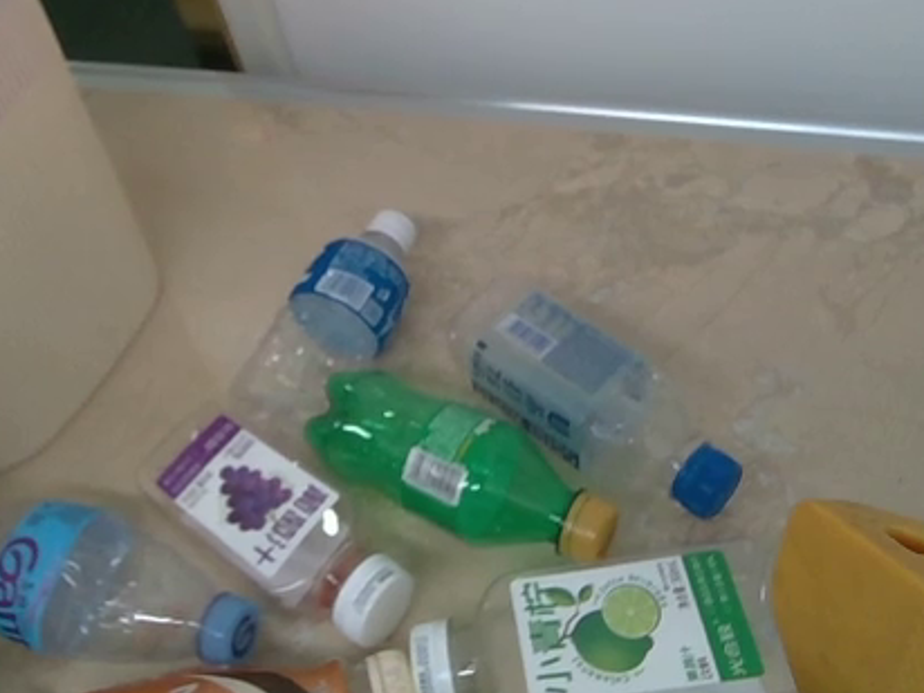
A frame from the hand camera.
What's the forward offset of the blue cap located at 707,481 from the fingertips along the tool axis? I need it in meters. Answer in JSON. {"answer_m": 0.241}
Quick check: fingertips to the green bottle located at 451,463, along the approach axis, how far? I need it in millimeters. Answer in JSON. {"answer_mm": 254}
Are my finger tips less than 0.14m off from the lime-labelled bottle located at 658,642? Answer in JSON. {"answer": false}
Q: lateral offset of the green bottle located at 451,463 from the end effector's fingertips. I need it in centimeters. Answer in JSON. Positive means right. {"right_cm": 3.9}
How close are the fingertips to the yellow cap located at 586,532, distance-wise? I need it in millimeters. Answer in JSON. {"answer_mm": 335}
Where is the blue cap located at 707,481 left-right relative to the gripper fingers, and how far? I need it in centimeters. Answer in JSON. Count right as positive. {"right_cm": 15.6}
